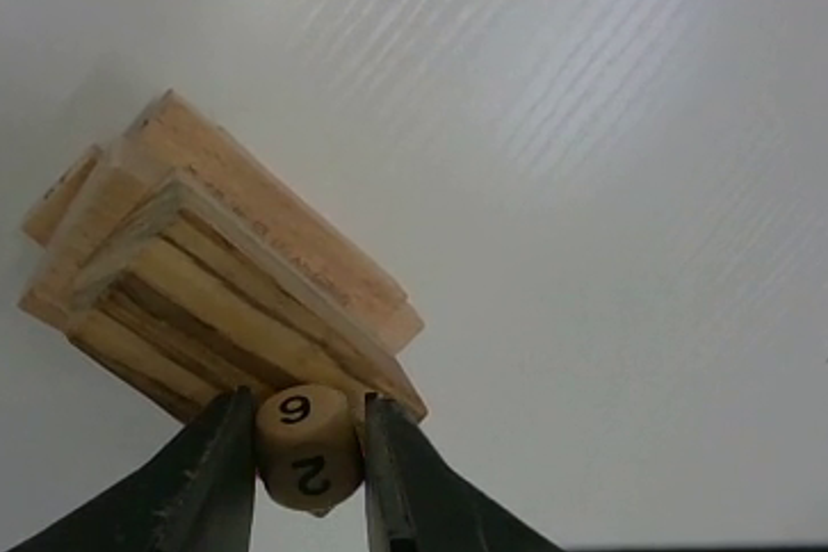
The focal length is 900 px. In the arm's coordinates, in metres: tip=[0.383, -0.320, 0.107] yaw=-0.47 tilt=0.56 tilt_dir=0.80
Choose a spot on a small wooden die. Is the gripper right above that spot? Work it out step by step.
Small wooden die: pixel (306, 445)
Spot straight below the gripper: (305, 410)
Error right in the picture ≈ -0.001 m
Error up in the picture ≈ -0.002 m
Picture right, in the arm's axes = (cos(yaw), sin(yaw)) = (cos(-0.47), sin(-0.47)) = (0.892, -0.453)
Picture up, in the arm's axes = (-sin(yaw), cos(yaw)) = (0.453, 0.892)
Move = error right * picture right + error up * picture up = -0.001 * (0.892, -0.453) + (-0.002) * (0.453, 0.892) = (-0.002, -0.001) m
New position = tip + move = (0.383, -0.320) + (-0.002, -0.001) = (0.381, -0.321) m
Distance to move = sqrt((-0.002)^2 + (-0.001)^2) = 0.002 m
Lined up (within 0.02 m)? 0.002 < 0.02, so yes
